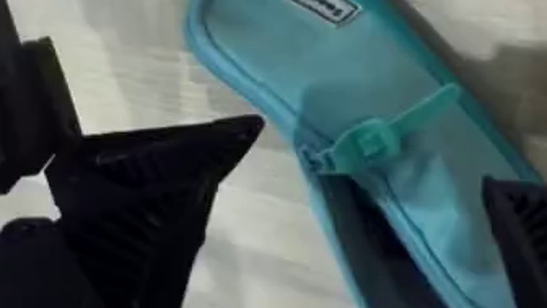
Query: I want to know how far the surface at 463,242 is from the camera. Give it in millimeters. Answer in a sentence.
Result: The surface at 463,242 is at a depth of 234 mm.
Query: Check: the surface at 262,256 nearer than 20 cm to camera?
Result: No
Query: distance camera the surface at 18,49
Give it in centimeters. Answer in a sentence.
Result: Along the camera's viewing axis, the surface at 18,49 is 27.6 cm out.
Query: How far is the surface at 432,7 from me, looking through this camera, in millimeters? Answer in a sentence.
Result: The camera is separated from the surface at 432,7 by 295 mm.
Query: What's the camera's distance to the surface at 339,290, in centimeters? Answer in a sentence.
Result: The surface at 339,290 is at a depth of 39.4 cm.
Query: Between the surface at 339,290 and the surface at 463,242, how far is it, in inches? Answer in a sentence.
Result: Measured point to point, the surface at 463,242 and the surface at 339,290 are 6.7 in apart.
